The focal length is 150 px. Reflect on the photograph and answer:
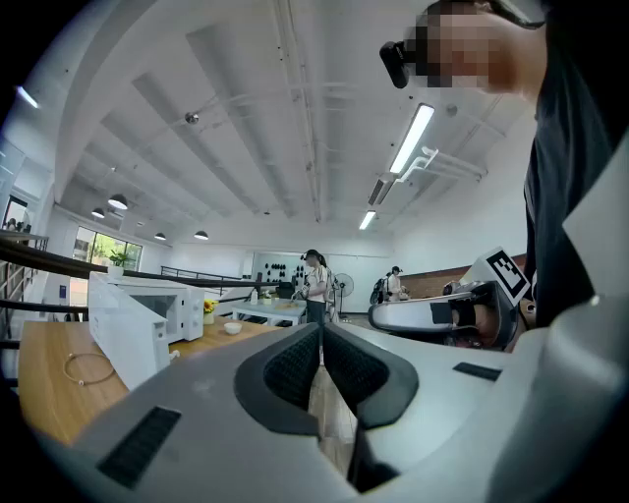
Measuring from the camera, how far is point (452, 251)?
252.1 centimetres

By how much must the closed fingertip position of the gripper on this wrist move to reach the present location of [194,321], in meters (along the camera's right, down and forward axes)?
(-0.560, 0.263, 0.406)

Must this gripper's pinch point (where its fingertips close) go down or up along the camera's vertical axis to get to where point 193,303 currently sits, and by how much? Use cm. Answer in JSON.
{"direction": "down", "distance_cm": 17.6}

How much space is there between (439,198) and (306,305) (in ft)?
12.530

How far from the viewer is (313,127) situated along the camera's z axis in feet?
6.543

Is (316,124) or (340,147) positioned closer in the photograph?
(316,124)

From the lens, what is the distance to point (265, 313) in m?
1.396

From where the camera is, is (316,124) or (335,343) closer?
(335,343)

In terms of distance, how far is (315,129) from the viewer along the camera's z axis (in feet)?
6.656

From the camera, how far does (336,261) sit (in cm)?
531.7

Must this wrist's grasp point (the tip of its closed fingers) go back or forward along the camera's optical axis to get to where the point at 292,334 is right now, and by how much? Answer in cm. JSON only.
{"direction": "back", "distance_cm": 2.2}

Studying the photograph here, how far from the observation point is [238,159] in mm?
2822

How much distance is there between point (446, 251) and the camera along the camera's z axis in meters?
2.695

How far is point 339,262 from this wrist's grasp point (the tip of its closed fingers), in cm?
526.2

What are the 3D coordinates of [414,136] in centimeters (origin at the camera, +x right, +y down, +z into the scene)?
(118.0, -140.9, 135.0)

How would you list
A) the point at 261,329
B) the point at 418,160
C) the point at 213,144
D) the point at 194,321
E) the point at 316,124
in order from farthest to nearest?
1. the point at 213,144
2. the point at 316,124
3. the point at 418,160
4. the point at 261,329
5. the point at 194,321

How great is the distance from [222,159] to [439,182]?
4.859m

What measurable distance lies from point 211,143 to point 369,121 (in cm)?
302.9

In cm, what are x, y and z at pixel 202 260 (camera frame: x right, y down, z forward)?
(-459.0, 38.6, 510.3)

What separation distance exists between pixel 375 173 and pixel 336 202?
5.159 ft

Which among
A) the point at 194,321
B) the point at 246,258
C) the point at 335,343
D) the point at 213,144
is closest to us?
the point at 335,343

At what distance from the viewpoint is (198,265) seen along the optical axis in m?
5.014

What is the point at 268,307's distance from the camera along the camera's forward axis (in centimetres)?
161.2

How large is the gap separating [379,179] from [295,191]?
249.5 cm

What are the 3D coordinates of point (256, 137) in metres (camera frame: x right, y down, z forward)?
(-1.166, -2.175, 2.297)

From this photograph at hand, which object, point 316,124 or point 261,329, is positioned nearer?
point 261,329

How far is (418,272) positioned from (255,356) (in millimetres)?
4685
